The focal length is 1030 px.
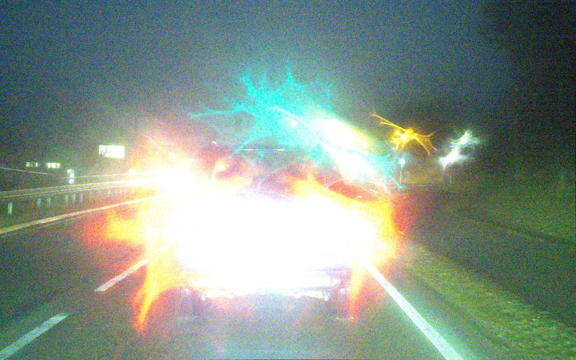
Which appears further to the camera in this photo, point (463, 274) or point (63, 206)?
point (63, 206)

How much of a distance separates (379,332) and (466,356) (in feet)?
3.56

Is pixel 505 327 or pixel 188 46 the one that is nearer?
pixel 188 46

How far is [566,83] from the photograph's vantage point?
28.4m

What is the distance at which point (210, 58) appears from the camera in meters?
8.03

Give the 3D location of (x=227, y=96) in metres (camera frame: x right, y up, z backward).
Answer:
(-0.51, 0.69, -8.99)

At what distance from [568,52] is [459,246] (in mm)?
12587

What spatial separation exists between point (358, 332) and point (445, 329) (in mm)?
920

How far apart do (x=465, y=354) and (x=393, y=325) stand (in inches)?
44.9

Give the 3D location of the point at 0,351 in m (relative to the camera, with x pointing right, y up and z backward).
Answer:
(-2.26, -1.38, -8.14)

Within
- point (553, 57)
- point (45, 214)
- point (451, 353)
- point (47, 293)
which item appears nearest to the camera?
point (451, 353)

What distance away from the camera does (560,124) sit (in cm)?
3238

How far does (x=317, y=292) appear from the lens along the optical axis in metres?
9.02

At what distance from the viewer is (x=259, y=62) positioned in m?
8.43

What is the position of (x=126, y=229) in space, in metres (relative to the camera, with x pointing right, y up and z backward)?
(-1.40, -0.46, -9.04)

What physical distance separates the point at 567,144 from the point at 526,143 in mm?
12363

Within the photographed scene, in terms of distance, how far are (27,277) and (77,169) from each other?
1973 centimetres

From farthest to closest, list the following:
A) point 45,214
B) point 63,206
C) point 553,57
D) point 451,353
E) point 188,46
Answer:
point 553,57 → point 63,206 → point 45,214 → point 451,353 → point 188,46

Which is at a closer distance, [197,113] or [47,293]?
[197,113]

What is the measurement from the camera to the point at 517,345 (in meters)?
8.25

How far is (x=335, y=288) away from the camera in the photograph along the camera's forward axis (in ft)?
29.9

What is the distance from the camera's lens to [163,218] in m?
9.07

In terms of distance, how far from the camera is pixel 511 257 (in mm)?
16331
